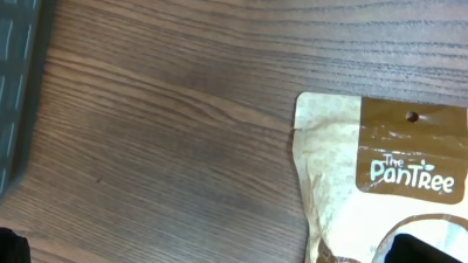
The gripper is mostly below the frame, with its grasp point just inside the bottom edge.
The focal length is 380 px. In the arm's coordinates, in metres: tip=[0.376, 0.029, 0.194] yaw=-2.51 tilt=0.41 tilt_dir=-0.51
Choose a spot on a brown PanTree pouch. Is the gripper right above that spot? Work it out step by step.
Brown PanTree pouch: at (415, 168)
Where the gripper would land: (249, 139)
Offset right in the picture ~ 0.111 m
Offset up in the picture ~ -0.011 m
Picture right, in the arm's axes = (cos(yaw), sin(yaw)) = (cos(-2.51), sin(-2.51)) = (-0.807, -0.590)
Picture up, in the arm's axes = (-sin(yaw), cos(yaw)) = (0.590, -0.807)
Move = offset right * picture right + offset up * picture up = 0.111 * (-0.807, -0.590) + (-0.011) * (0.590, -0.807) = (-0.096, -0.057) m
Goal = tip + move = (0.376, 0.029) + (-0.096, -0.057) = (0.280, -0.028) m
Length of the move = sqrt((-0.096)**2 + (-0.057)**2) = 0.112 m
Lined up (within 0.02 m)? 0.112 >= 0.02, so no
